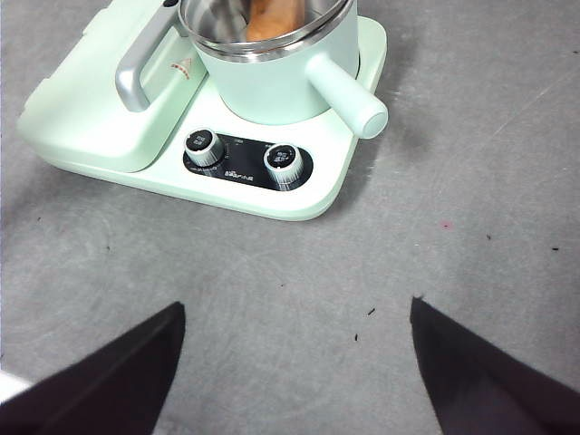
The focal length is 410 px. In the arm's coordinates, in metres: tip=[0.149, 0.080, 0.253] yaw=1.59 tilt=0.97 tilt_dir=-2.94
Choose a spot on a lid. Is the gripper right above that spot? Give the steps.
Lid: pixel (75, 120)
Spot straight below the gripper: (373, 416)
Offset right in the image ~ -0.265 m
Offset up in the image ~ 0.265 m
Image right, in the arm's axes = (cos(yaw), sin(yaw)) = (cos(1.59), sin(1.59)) = (-0.019, 1.000)
Image up, in the arm's axes = (-sin(yaw), cos(yaw)) = (-1.000, -0.019)
Move = offset right * image right + offset up * image up = -0.265 * (-0.019, 1.000) + 0.265 * (-1.000, -0.019) = (-0.260, -0.270) m
New position = tip + move = (0.149, 0.080) + (-0.260, -0.270) = (-0.111, -0.190) m
Distance to move = sqrt((-0.260)**2 + (-0.270)**2) = 0.375 m
Lined up (within 0.02 m)? 0.375 >= 0.02, so no
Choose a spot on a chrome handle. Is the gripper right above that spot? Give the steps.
Chrome handle: pixel (128, 77)
Spot straight below the gripper: (373, 416)
Offset right in the image ~ -0.187 m
Offset up in the image ~ 0.272 m
Image right, in the arm's axes = (cos(yaw), sin(yaw)) = (cos(1.59), sin(1.59)) = (-0.019, 1.000)
Image up, in the arm's axes = (-sin(yaw), cos(yaw)) = (-1.000, -0.019)
Move = offset right * image right + offset up * image up = -0.187 * (-0.019, 1.000) + 0.272 * (-1.000, -0.019) = (-0.268, -0.192) m
New position = tip + move = (0.149, 0.080) + (-0.268, -0.192) = (-0.119, -0.112) m
Distance to move = sqrt((-0.268)**2 + (-0.192)**2) = 0.330 m
Lined up (within 0.02 m)? 0.330 >= 0.02, so no
